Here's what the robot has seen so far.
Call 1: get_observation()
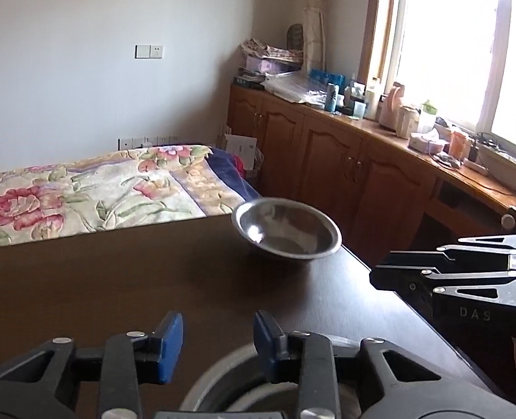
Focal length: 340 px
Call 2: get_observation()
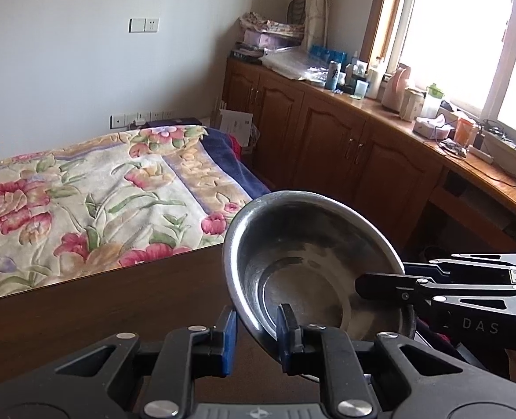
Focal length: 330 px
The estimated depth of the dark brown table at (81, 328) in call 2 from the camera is 24.9cm.
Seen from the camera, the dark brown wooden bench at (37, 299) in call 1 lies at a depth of 26.1cm.
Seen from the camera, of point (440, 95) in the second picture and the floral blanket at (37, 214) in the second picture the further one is point (440, 95) in the second picture.
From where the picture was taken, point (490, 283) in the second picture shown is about 17.8cm away.
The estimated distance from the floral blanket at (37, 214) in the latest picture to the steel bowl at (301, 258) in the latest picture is 82.4cm.
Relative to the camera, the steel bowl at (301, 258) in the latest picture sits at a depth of 21.1cm.
